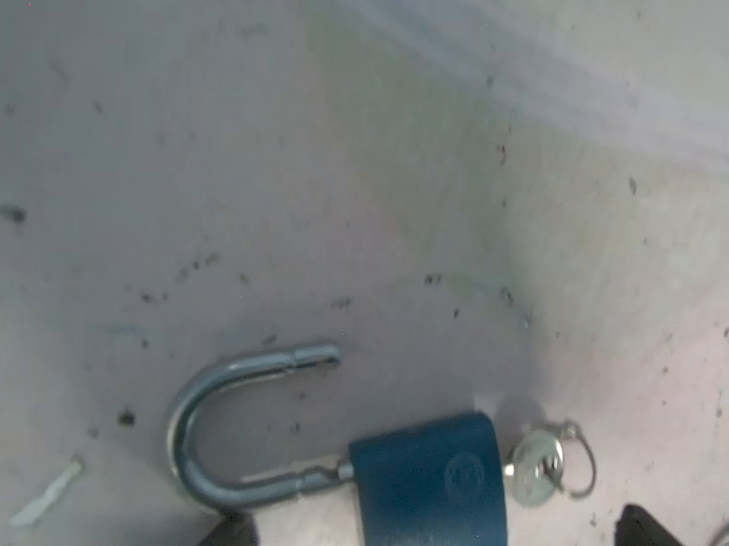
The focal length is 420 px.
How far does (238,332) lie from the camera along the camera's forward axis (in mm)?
97

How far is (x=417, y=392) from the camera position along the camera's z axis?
0.107m

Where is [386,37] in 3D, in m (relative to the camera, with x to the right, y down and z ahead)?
(0.006, -0.049, 0.096)

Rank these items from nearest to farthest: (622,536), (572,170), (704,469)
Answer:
(622,536), (572,170), (704,469)

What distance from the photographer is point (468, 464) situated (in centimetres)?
9.7

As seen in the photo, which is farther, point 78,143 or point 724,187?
point 724,187

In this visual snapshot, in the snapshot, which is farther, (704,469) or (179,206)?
(704,469)

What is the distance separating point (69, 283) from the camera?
0.091m

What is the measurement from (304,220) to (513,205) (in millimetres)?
52

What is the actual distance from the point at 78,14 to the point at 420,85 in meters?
0.065

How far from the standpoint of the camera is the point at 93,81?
0.088 meters

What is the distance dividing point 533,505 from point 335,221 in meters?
0.095

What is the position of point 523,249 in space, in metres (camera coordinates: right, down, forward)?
(0.042, -0.006, 0.107)

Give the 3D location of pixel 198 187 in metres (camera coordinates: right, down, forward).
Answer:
(-0.032, -0.016, 0.093)

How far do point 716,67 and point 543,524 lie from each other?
0.137 metres

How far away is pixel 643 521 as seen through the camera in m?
0.078

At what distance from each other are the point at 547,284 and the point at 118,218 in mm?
99

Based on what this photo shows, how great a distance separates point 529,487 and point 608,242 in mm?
70

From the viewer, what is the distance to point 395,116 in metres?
0.098

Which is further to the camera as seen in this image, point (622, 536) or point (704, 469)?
point (704, 469)

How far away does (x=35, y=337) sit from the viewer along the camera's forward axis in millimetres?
91

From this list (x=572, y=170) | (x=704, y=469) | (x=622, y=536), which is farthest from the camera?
(x=704, y=469)

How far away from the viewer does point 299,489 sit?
10.4cm
